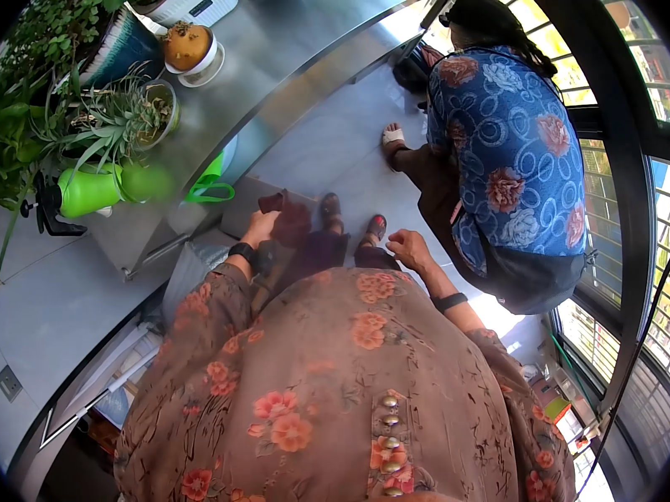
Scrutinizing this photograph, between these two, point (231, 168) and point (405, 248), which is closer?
point (405, 248)

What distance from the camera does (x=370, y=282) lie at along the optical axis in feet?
1.160

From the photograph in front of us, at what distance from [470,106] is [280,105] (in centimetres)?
62.4

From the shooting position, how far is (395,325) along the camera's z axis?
25.7 centimetres

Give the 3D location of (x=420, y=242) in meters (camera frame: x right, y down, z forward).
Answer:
(0.174, -0.017, 0.503)

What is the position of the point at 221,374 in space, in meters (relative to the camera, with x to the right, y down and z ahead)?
(-0.097, 0.106, 0.188)

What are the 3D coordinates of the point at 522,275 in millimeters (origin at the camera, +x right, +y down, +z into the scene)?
(379, 48, 418)

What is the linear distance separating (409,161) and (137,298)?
1.184 metres

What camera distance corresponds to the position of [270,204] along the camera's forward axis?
24.37 inches

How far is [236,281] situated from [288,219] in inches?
9.17

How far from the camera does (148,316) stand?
107.5 cm

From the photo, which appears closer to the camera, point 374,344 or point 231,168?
point 374,344

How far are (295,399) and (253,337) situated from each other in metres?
0.078

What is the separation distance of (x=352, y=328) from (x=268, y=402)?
0.373ft

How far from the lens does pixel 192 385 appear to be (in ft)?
0.516

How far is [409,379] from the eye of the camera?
0.634 ft

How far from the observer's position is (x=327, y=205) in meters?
1.214

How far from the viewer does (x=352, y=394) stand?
0.602ft

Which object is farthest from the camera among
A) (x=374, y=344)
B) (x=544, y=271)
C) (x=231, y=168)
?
(x=231, y=168)

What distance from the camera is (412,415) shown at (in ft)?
0.529

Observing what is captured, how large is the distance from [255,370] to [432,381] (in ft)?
0.484

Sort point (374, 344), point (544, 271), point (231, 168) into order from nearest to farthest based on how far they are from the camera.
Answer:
1. point (374, 344)
2. point (544, 271)
3. point (231, 168)
